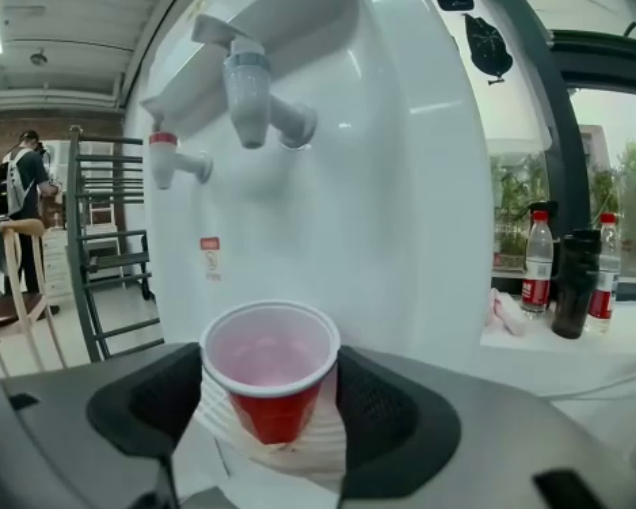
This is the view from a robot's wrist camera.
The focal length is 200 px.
[request] What depth would a depth sensor at the camera report for the grey-blue tap @ column 248, row 84? No need to be exact. Spell it out.
[reply] Seventy-three millimetres
[request] What's the depth to the red tap @ column 163, row 156? No need to be exact. Spell it out.
[reply] One hundred twenty-six millimetres
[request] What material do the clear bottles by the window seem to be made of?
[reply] They seem to be made of transparent plastic.
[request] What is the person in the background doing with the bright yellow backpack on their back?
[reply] The backpack isn't bright yellow; it is a pale grey or whitish colour.
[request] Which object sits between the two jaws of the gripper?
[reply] A red cup with a white rim is between the jaws.
[request] Work out how far pixel column 349, row 174 is from pixel column 335, row 190. No need to be exact. Spell it out.
[reply] Twelve millimetres
